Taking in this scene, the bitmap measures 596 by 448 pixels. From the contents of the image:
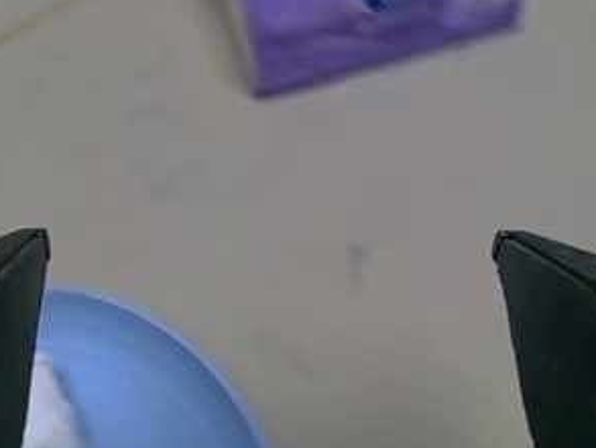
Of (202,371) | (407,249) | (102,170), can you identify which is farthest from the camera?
(102,170)

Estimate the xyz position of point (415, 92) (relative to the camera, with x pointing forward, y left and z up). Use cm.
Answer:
(34.2, -4.9, 5.5)

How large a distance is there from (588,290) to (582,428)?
0.017 m

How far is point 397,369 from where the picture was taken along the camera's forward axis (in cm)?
26.7

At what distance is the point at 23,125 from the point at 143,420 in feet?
0.582

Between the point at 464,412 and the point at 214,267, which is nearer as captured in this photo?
the point at 464,412

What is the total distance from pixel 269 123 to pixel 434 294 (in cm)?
10.8

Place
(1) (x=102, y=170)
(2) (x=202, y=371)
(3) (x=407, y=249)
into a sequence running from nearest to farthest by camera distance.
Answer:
1. (2) (x=202, y=371)
2. (3) (x=407, y=249)
3. (1) (x=102, y=170)

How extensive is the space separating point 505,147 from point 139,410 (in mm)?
171

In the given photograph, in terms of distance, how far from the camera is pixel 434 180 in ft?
1.028

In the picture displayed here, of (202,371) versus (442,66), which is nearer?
(202,371)

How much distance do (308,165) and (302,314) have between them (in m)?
0.069

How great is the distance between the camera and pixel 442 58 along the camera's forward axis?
0.353 metres

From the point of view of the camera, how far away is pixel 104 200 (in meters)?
0.329

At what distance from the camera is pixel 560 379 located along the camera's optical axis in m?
0.107

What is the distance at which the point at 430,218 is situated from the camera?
11.90 inches

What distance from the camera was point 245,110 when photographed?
1.147ft

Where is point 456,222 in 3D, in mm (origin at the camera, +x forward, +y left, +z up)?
(300, -57, 1)

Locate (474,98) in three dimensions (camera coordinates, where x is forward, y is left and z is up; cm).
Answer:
(33.6, -7.2, 5.2)

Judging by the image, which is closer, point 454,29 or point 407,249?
point 407,249

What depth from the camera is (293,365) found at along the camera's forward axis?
0.273 metres

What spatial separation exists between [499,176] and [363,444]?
117 millimetres

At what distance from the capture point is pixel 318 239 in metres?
0.303
